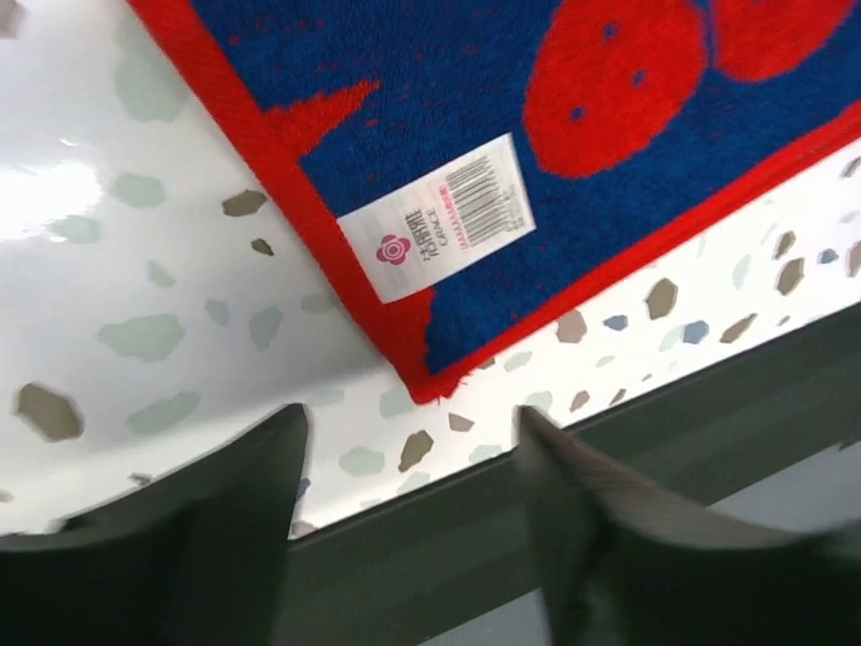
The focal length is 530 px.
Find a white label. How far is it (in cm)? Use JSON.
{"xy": [462, 211], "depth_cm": 14.7}
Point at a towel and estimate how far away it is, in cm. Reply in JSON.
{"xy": [620, 124], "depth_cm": 14.7}
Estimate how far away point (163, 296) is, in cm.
13.3
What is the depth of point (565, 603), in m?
0.106
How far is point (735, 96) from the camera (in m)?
0.155
